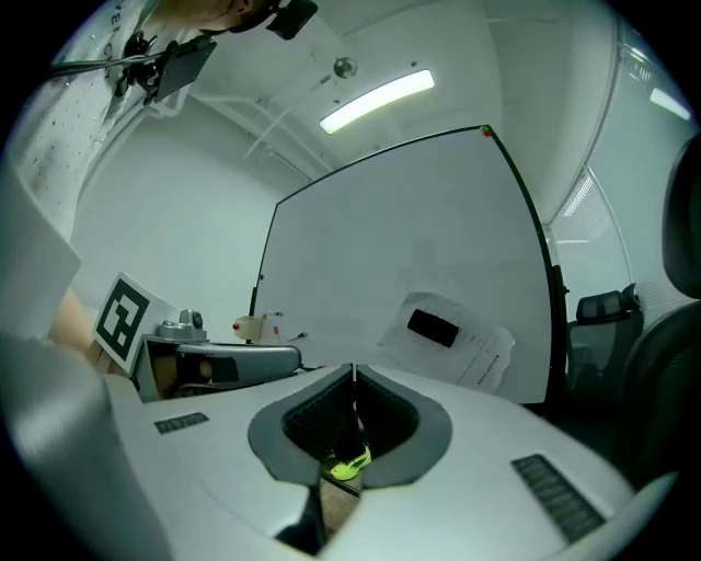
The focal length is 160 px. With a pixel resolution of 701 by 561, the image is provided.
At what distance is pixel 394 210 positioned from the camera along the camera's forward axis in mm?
535

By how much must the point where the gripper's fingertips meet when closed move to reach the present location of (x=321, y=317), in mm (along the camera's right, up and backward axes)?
(-109, -74, -486)

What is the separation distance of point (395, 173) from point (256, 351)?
2.319ft

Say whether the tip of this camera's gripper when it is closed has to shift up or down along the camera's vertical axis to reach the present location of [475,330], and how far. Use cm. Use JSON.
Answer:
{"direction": "down", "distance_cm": 6.0}

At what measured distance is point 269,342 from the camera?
28.44 inches

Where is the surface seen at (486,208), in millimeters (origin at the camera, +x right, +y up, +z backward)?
(382, 211, -375)

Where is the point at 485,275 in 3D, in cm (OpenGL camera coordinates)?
(33.1, 1.8, -35.0)

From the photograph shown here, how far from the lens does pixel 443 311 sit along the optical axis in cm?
38.6

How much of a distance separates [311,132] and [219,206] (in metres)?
1.947

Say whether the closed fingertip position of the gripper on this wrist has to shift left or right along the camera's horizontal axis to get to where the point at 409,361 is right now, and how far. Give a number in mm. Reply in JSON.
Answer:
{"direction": "right", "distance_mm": 153}

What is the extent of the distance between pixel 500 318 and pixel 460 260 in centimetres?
17.6

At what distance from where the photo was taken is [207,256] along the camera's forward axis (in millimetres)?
1474

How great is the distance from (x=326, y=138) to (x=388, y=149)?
8.625ft

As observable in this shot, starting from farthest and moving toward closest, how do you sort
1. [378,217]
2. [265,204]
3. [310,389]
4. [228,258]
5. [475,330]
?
1. [265,204]
2. [228,258]
3. [378,217]
4. [475,330]
5. [310,389]

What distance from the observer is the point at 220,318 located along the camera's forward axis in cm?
155.8

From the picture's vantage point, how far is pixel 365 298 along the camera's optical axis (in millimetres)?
515

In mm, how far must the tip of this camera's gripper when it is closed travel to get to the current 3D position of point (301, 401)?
46

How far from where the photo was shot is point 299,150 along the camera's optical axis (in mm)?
2243

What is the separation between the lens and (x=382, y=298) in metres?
0.484

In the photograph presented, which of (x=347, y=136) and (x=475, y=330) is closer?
(x=475, y=330)

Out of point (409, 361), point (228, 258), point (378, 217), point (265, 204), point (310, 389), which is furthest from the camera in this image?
point (265, 204)

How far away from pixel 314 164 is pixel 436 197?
296.4 cm

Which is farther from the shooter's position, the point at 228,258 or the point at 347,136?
the point at 347,136

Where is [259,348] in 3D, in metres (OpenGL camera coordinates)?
(-0.074, -0.052, -0.115)

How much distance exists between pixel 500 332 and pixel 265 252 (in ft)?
3.677

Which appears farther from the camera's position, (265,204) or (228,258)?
(265,204)

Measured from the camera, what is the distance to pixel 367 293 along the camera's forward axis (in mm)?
515
